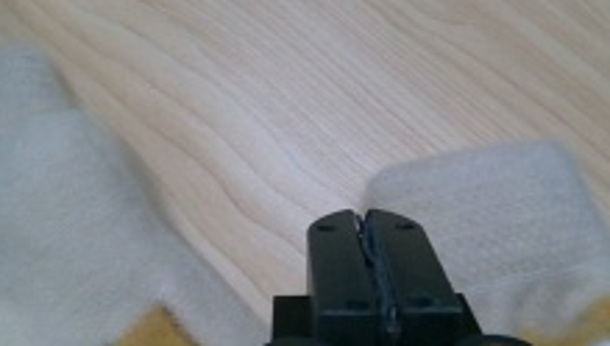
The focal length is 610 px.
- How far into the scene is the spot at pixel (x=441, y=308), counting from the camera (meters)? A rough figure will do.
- 0.08 m
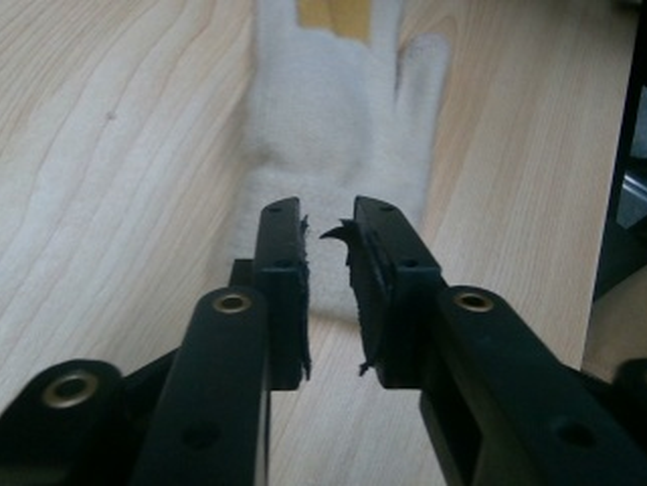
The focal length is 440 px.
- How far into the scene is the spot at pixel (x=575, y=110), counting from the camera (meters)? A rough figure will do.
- 0.26 m
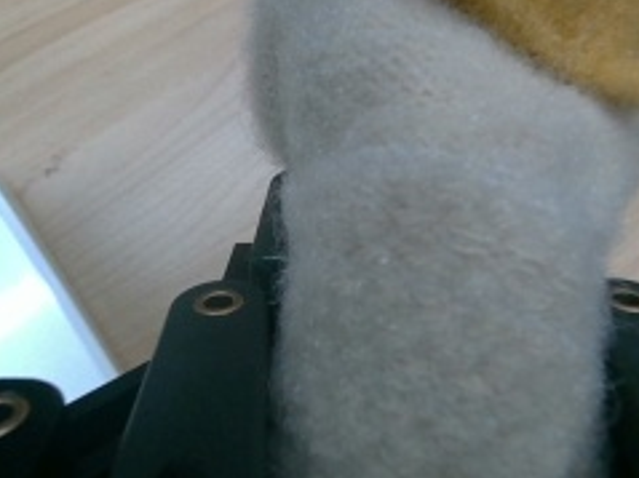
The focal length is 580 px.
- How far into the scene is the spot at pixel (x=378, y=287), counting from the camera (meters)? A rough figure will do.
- 0.07 m
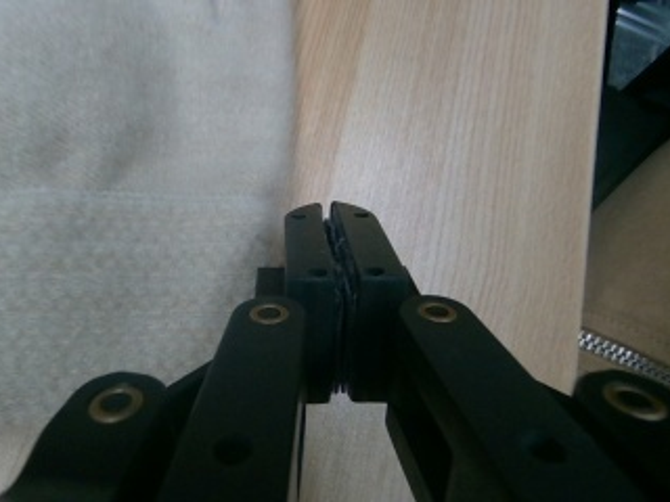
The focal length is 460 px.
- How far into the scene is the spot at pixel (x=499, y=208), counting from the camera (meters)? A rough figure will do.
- 0.14 m
